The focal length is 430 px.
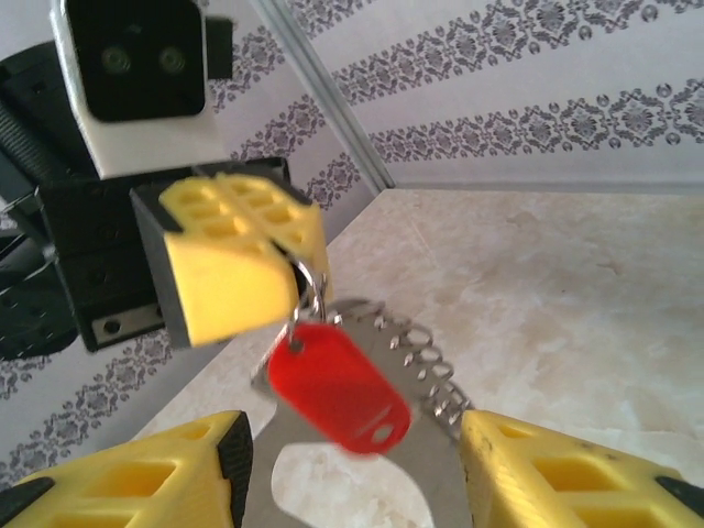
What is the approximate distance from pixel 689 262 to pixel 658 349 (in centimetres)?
10.0

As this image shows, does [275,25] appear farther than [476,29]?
Yes

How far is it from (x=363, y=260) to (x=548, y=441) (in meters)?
0.644

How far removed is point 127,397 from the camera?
0.729 metres

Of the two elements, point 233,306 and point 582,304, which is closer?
point 233,306

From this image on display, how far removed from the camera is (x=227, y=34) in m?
0.165

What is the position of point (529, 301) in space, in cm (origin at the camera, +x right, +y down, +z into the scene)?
(18.6, 3.5, 45.4)

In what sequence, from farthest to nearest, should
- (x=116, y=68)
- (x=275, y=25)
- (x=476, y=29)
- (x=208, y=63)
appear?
(x=275, y=25), (x=476, y=29), (x=208, y=63), (x=116, y=68)

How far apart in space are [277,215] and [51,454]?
0.777 meters

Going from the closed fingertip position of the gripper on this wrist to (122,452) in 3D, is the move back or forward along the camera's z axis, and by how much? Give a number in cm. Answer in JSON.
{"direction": "back", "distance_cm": 2.2}

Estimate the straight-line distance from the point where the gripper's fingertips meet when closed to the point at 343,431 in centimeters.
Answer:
2.7

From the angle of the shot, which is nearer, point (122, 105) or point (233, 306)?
point (233, 306)

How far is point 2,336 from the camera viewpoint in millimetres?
224

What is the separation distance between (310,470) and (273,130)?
58.8 cm

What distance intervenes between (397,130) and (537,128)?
0.278 metres

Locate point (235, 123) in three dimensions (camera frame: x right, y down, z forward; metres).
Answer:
(-0.204, -0.255, 0.758)

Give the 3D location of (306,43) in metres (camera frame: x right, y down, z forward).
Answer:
(-0.082, -0.404, 0.771)

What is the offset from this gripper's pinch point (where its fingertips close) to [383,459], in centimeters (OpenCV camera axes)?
(2.9, 14.4, 31.2)

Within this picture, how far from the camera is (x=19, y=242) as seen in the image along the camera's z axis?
23.2 centimetres

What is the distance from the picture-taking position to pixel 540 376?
1.257 ft

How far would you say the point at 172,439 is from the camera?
0.251 ft

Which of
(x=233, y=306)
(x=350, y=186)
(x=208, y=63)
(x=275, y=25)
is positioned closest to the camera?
(x=233, y=306)

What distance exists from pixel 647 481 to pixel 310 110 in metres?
0.843

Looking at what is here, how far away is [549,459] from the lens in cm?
7.0

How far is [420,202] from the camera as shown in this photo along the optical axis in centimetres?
75.5

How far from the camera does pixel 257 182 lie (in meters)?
0.155

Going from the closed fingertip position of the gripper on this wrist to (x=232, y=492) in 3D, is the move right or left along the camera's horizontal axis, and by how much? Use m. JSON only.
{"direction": "left", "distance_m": 0.024}
